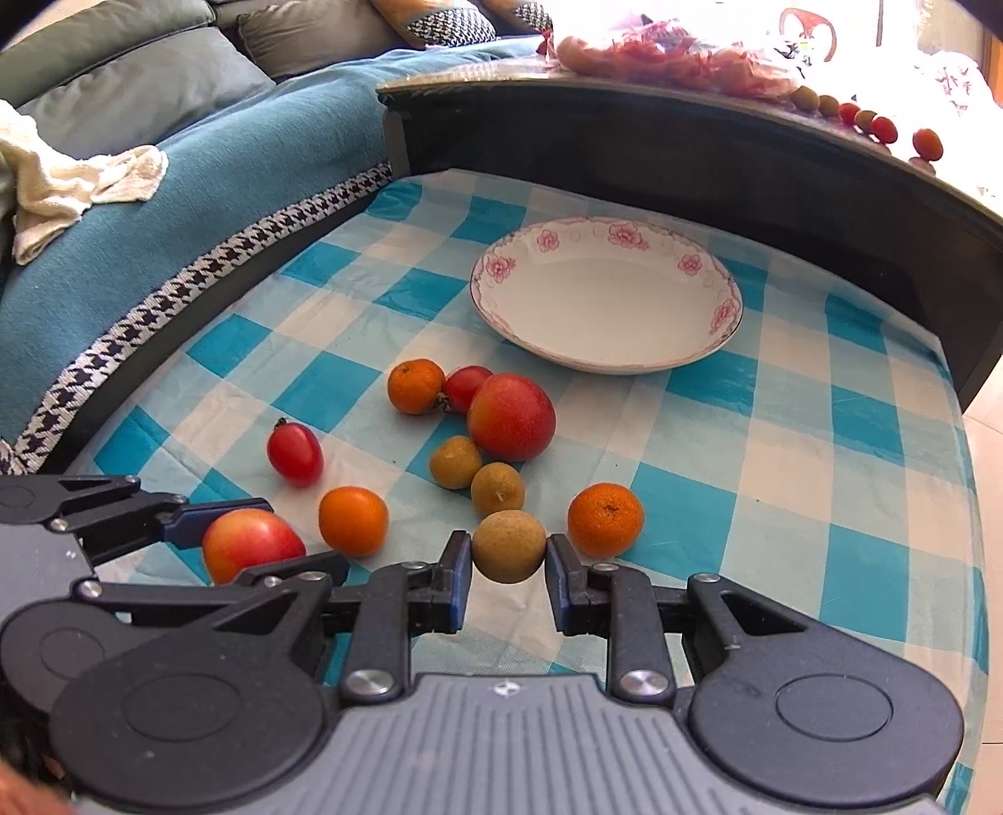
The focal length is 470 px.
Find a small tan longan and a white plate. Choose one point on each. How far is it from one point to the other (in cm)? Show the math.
Small tan longan: pixel (508, 544), depth ≈ 13.3 cm
White plate: pixel (483, 283), depth ≈ 30.8 cm
Offset in the image plane ≈ 13.7 cm
Depth offset = 30.8 - 13.3 = 17.5 cm
Total distance = √(offset in the image plane² + depth offset²) = √(13.7² + 17.5²) = 22.2 cm
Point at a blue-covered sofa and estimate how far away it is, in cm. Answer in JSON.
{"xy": [189, 189], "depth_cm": 27.0}
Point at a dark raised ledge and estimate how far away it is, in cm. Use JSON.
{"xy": [690, 157], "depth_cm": 30.7}
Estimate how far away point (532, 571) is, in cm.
13.5
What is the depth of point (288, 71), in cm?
81.0
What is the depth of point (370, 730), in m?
0.05
